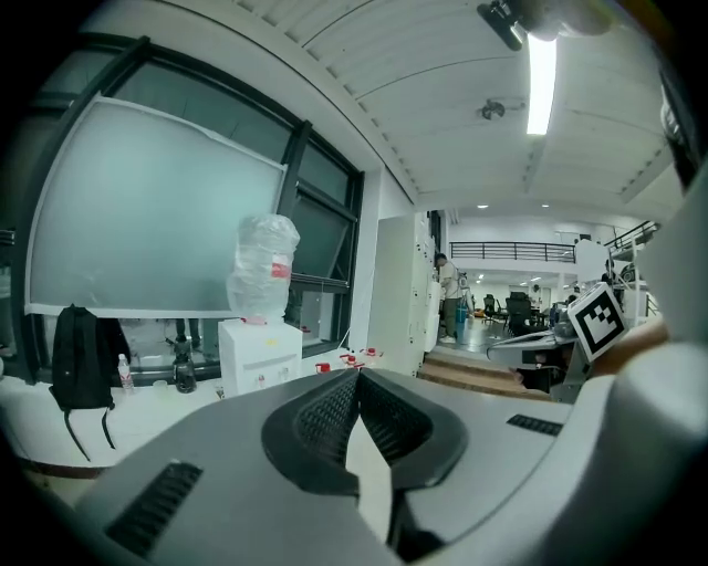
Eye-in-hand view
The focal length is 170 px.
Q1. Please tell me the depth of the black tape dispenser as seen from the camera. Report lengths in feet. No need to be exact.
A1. This image doesn't seem to have a black tape dispenser in it.

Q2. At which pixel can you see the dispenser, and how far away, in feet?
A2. x=260, y=355, 2 ft

